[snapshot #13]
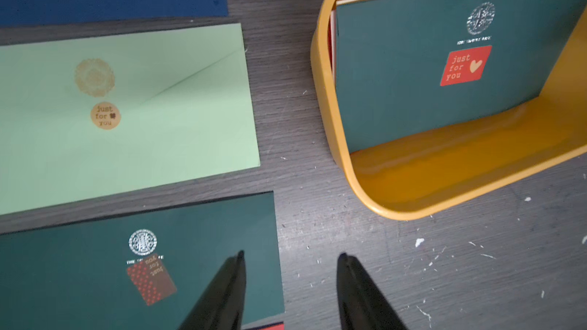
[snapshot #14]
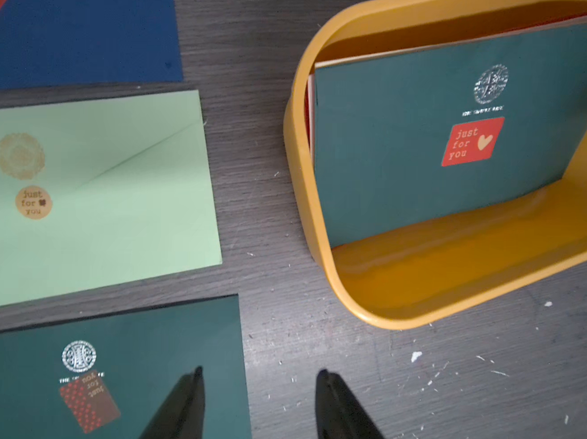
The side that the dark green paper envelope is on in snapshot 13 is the right.
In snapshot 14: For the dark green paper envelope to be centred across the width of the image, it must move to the left.
